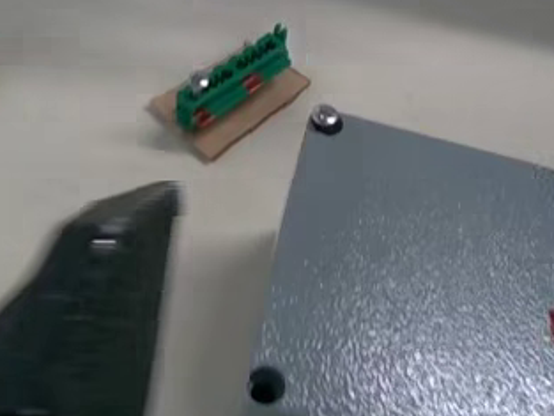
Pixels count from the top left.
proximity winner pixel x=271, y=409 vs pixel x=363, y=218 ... Pixel x=271, y=409
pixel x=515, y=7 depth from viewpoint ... 0.30 metres
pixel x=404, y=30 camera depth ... 0.28 metres
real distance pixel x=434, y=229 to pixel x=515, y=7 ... 0.19 metres
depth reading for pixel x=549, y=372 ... 0.14 metres
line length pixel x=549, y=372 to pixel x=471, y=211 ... 0.04 metres
